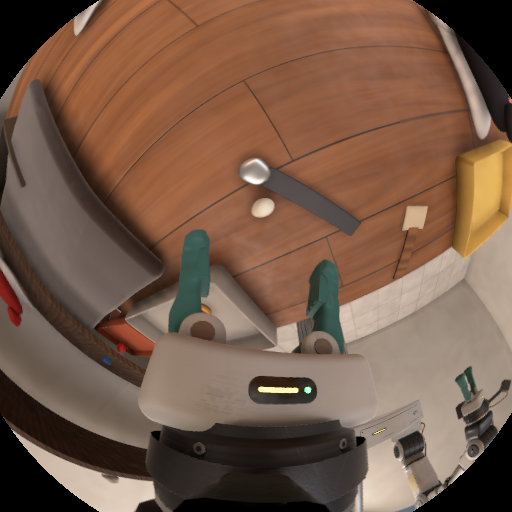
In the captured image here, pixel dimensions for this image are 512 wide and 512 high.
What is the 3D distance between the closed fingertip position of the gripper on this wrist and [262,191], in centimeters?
12.8

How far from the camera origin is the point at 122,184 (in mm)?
209

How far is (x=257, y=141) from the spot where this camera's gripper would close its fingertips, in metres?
0.15

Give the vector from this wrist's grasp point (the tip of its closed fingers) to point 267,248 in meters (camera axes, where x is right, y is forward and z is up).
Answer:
(0.012, 0.147, 0.012)

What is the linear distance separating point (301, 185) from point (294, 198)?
0.063 ft

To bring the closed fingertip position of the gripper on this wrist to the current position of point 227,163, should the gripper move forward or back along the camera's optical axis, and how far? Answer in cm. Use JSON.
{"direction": "forward", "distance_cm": 7.8}

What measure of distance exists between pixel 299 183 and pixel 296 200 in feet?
0.07

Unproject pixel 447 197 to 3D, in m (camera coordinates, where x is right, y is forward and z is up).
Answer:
(0.360, 0.189, 0.110)

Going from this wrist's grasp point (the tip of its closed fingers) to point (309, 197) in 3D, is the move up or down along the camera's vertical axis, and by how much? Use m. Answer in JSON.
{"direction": "up", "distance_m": 0.076}

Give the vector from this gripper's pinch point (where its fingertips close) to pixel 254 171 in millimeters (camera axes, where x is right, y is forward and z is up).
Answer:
(-7, 71, 98)

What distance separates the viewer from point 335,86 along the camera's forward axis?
0.13 metres

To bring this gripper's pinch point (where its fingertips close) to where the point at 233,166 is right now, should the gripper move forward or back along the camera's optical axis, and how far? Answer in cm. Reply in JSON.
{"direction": "forward", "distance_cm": 8.0}

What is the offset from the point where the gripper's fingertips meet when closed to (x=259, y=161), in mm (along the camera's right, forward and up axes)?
(-1, 66, 109)

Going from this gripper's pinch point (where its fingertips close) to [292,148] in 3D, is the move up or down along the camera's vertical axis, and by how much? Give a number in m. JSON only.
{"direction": "up", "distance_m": 0.129}

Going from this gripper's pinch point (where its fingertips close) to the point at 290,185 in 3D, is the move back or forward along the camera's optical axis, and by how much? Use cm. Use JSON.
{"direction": "forward", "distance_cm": 8.6}

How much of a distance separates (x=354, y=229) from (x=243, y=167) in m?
0.18

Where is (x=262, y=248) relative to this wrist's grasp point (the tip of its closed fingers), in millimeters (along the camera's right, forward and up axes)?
(5, 147, 12)

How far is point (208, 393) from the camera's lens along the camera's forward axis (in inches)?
1.29

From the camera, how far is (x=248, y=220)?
9.63 inches

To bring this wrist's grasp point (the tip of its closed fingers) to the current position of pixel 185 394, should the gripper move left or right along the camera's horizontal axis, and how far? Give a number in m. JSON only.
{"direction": "left", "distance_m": 0.021}
